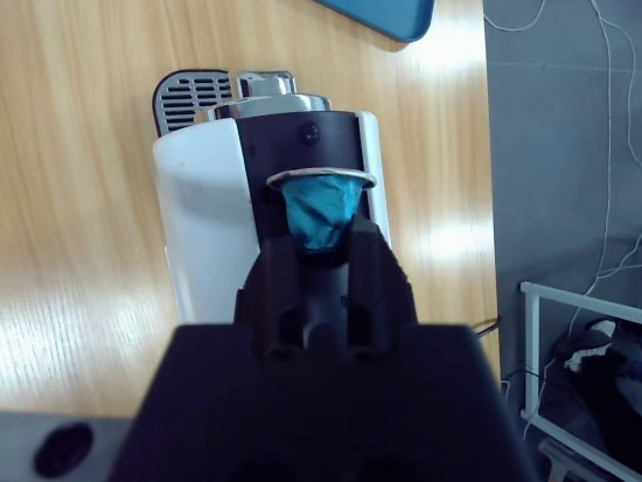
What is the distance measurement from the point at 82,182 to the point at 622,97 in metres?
2.623

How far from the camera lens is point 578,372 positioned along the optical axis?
1787 mm

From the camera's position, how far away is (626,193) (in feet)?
6.709

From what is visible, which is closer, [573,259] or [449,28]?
[449,28]

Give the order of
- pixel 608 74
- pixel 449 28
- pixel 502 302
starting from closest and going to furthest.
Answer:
pixel 449 28 → pixel 502 302 → pixel 608 74

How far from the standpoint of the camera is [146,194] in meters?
0.301

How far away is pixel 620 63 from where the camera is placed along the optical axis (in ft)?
6.164

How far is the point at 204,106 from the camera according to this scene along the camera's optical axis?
294mm

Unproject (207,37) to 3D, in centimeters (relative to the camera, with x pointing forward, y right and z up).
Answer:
(30.9, -10.1, 18.1)

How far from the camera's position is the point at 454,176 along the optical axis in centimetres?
45.2

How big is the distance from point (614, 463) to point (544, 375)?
46.0cm

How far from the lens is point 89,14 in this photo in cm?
27.0

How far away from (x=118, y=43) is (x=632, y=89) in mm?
2674

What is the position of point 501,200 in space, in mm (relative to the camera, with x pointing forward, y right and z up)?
(1571, 817, 185)

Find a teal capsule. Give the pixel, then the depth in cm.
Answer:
(320, 207), 10.9 cm

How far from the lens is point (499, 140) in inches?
59.90

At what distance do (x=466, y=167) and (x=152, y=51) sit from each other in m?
0.378

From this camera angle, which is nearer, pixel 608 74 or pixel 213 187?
pixel 213 187
